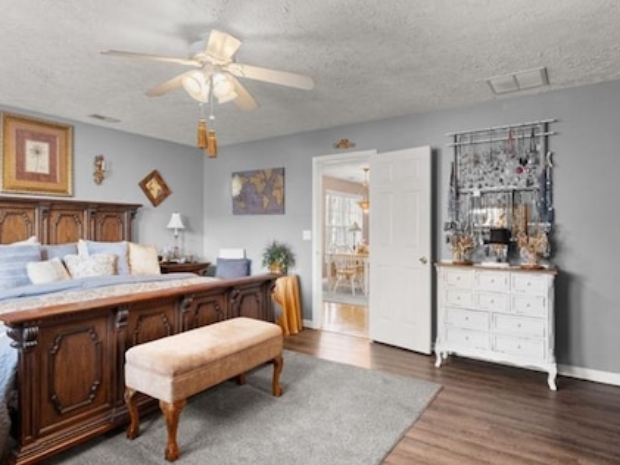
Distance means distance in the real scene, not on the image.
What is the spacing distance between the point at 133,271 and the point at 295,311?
79.8 inches

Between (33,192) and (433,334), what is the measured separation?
4644 mm

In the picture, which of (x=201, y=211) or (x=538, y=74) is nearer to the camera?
(x=538, y=74)

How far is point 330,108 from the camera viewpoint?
4214 mm

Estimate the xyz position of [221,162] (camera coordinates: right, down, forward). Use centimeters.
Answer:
(-139, -108, 602)

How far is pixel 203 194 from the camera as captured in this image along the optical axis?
620 cm

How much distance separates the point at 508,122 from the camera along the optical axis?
396 cm

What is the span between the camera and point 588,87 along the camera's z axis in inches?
143

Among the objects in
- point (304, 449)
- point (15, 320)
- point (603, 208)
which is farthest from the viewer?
point (603, 208)

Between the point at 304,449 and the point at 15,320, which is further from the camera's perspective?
the point at 304,449

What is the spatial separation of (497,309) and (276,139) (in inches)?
138

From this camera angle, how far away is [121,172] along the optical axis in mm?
5030

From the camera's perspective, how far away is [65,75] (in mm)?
3220

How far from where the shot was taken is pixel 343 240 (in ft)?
31.7

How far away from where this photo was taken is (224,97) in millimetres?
2776

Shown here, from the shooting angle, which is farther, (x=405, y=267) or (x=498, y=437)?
(x=405, y=267)

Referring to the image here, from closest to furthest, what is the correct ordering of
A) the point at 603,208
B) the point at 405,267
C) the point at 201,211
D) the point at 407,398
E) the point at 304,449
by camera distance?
the point at 304,449, the point at 407,398, the point at 603,208, the point at 405,267, the point at 201,211

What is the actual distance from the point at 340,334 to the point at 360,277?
3360 millimetres

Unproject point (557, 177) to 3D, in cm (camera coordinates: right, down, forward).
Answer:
(226, -50, 376)

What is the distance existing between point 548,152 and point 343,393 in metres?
2.88

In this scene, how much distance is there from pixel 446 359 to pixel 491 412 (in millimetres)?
1131

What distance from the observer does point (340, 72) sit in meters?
3.29

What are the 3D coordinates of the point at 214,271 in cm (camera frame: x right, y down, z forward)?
(-153, 62, 607)
